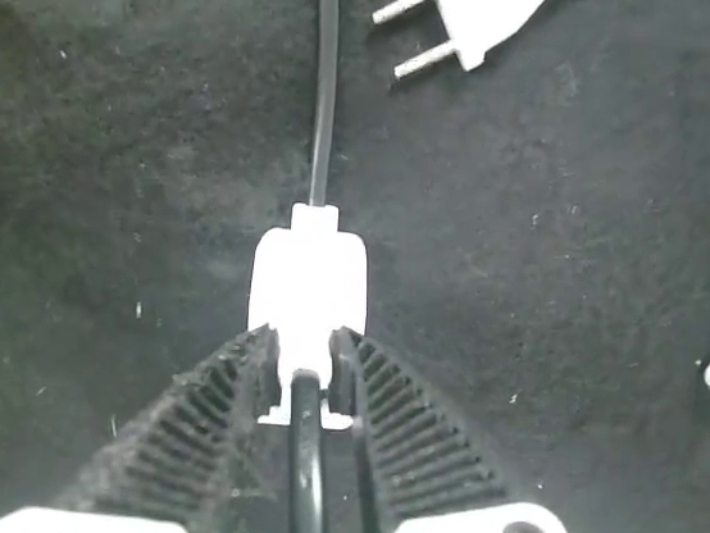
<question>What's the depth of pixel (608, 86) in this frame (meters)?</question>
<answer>0.136</answer>
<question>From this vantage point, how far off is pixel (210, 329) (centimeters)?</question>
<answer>15.7</answer>
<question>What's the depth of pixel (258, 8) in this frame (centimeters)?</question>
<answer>12.9</answer>
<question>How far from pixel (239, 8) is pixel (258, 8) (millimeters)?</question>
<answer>4</answer>
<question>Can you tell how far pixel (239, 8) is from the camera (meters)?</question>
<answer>0.129</answer>
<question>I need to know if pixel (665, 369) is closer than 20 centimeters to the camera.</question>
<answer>yes</answer>
